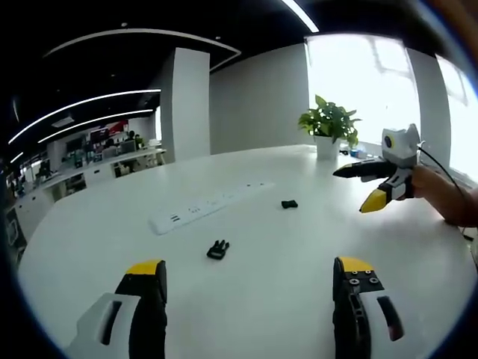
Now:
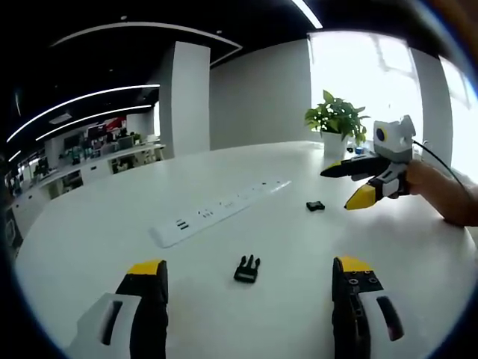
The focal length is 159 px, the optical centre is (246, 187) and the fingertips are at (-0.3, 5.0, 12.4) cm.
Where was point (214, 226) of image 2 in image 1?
[200, 219]
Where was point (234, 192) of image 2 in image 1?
[223, 192]
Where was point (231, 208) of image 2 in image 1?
[216, 205]
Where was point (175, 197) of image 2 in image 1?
[171, 196]
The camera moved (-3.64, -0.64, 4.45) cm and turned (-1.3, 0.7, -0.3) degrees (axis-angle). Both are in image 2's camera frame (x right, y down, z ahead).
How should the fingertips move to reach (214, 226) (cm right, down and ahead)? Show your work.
Same point in image 1: (200, 219)
Lens distortion: too large to triangulate
Depth ≈ 20.8 cm
Right of the camera ≈ -4.3 cm
Down from the camera ≈ 5.2 cm
Offset = (right, down, depth) - fingertips = (-4.3, 5.2, 20.8) - (-0.3, 5.0, 12.4) = (-4.0, 0.2, 8.4) cm
Is that point where the fingertips would close? no
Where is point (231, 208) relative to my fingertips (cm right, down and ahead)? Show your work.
Same point in image 1: (216, 205)
Lens distortion: small
Corrected for the turn = (216, 205) rotated by (1.3, -0.7, 0.3) degrees = (214, 201)
Shift in x = 214 - 231 = -17 px
Pixels from centre = 214 - 246 = -32 px
Depth = (focal length * move right - pixels from centre * move ahead) / shift = (159 * (-3.64) - (-32) * 4.45) / (-17) = (-578.76 - (-142.4)) / (-17) = -436.36 / (-17) = 25.7 cm
Right of the camera = (x - centre x) * depth / focal length = (231 - 246) * 25.7 / 159 = -2.4 cm
Down from the camera = (y - centre y) * depth / focal length = (208 - 187) * 25.7 / 159 = 3.4 cm
Offset = (right, down, depth) - fingertips = (-2.4, 3.4, 25.7) - (-0.3, 5.0, 12.4) = (-2.1, -1.6, 13.3) cm
Is that point where the fingertips would close? no
